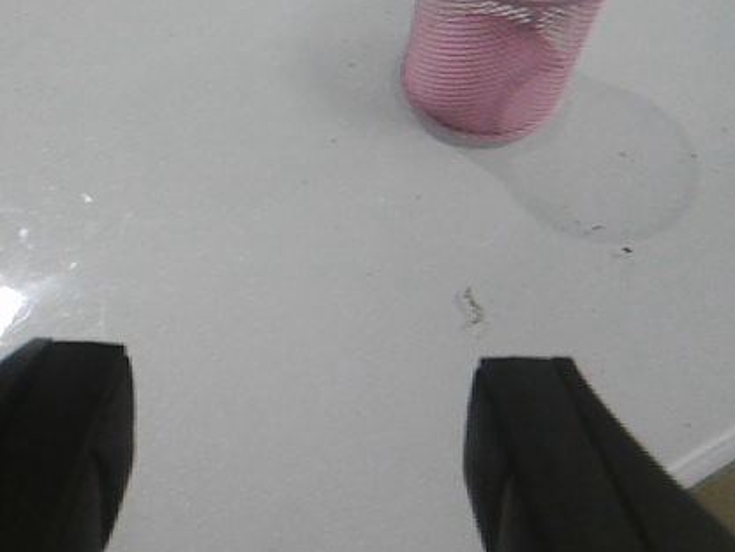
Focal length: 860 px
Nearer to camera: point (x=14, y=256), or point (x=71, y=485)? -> Point (x=71, y=485).
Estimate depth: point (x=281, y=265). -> About 381 mm.
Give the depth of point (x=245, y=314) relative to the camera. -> About 370 mm.
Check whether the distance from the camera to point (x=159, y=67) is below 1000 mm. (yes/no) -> Yes.
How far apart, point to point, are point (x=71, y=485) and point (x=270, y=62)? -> About 372 mm.
